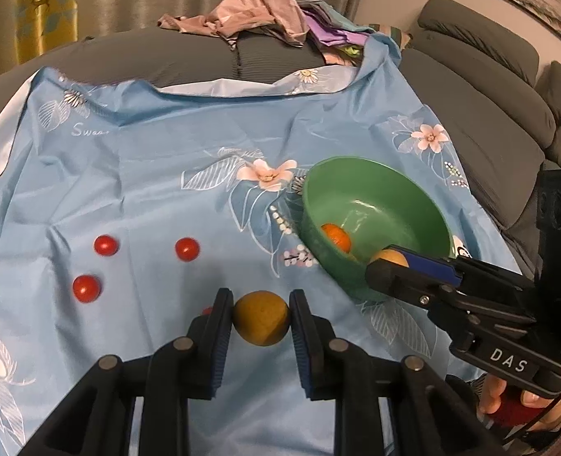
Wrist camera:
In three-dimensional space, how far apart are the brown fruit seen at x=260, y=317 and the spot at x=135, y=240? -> 23.9 centimetres
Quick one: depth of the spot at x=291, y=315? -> 10.6 centimetres
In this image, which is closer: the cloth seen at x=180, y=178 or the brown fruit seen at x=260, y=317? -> the brown fruit
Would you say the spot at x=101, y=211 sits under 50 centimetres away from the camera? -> yes
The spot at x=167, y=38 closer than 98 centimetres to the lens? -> yes
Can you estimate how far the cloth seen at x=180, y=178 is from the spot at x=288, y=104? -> 40.5 centimetres
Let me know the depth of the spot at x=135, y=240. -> 27.0 centimetres
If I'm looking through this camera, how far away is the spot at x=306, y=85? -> 58.0 centimetres
